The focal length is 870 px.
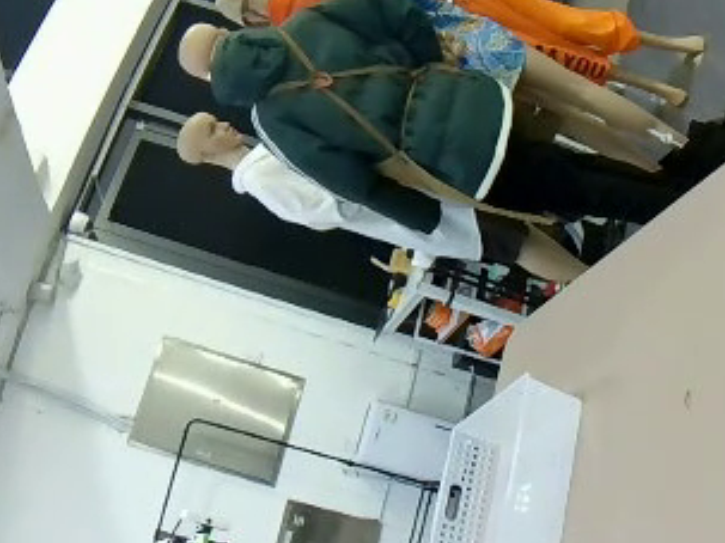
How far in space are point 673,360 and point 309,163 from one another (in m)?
1.510

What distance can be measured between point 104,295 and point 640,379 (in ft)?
12.753

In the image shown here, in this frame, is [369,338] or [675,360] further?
[369,338]

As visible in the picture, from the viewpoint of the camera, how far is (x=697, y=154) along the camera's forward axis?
245.4 cm

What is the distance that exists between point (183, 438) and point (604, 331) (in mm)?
3522

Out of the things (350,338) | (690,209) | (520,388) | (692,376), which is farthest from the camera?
(350,338)

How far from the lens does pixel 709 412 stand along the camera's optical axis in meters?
0.665

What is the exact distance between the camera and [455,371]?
4569mm

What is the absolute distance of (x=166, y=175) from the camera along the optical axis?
468.4 centimetres

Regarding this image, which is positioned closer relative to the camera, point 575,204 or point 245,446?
point 575,204

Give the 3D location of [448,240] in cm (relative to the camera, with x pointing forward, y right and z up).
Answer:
(262.0, 25.7, 9.5)

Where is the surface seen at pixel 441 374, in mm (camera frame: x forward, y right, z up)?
(4544, 412, -539)

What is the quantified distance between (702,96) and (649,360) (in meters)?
2.351

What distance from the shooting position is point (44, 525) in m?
3.901

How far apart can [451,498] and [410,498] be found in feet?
10.748

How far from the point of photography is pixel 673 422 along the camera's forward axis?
72.3cm

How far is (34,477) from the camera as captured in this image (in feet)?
13.017

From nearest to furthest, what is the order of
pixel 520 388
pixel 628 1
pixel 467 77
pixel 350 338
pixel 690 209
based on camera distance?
pixel 690 209, pixel 520 388, pixel 467 77, pixel 628 1, pixel 350 338

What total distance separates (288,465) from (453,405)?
92.3cm

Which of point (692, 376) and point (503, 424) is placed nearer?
point (692, 376)

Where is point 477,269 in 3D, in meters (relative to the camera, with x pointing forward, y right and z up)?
(3.333, 0.439, 0.011)

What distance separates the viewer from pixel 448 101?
2170 millimetres

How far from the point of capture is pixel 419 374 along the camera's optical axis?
14.862ft
